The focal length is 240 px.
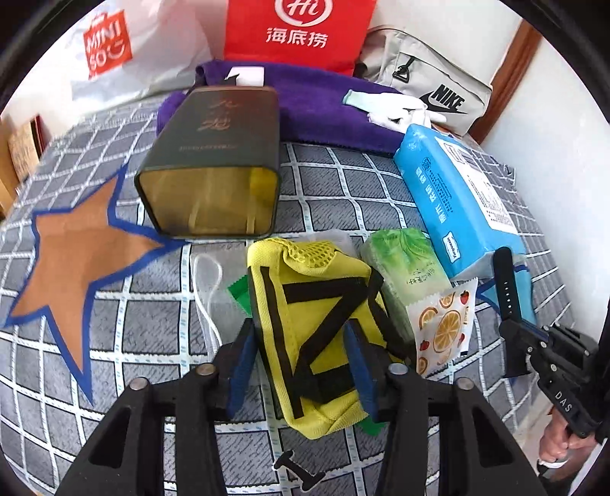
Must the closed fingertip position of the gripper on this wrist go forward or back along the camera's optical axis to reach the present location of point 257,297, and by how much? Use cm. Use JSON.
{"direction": "back", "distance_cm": 1.9}

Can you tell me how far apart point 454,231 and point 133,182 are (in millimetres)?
275

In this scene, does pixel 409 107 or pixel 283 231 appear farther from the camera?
pixel 409 107

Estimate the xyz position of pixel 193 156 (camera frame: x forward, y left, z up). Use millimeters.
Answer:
(99, 54, 54)

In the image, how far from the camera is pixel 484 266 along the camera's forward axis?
152 millimetres

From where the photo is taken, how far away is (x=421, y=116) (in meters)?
0.247

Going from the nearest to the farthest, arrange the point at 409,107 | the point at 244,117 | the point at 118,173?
the point at 244,117 → the point at 118,173 → the point at 409,107

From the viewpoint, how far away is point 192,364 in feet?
0.353

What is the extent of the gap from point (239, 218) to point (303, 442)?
13.5 cm

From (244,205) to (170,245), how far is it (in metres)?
0.061

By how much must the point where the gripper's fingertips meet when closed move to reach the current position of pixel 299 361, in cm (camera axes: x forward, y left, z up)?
(-2.9, 0.1, -0.9)

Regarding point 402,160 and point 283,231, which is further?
point 402,160

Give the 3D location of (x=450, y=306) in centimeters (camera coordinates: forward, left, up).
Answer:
(12.2, -9.2, -2.5)

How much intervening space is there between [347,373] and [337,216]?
0.389 feet

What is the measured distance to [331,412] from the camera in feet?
0.290

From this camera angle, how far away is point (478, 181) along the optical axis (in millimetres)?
167

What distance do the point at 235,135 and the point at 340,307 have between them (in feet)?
0.362

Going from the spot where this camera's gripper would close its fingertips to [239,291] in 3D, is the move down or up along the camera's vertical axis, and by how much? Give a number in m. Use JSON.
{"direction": "up", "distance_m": 0.020}

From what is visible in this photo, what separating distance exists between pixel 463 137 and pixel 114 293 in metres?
0.687

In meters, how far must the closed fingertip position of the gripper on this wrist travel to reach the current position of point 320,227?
0.076

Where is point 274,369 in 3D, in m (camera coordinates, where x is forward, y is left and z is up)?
(0.099, 0.012, -0.047)

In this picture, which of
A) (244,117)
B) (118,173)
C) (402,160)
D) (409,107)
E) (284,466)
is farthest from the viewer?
(409,107)

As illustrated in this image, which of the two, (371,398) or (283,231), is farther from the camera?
(283,231)

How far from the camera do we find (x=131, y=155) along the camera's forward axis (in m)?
0.172

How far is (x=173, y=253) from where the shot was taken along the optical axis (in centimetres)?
13.8

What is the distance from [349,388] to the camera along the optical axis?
0.325 feet

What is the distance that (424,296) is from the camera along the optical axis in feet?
0.438
